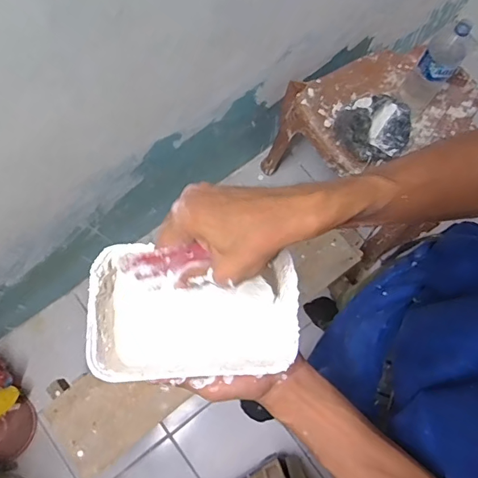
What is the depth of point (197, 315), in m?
0.371
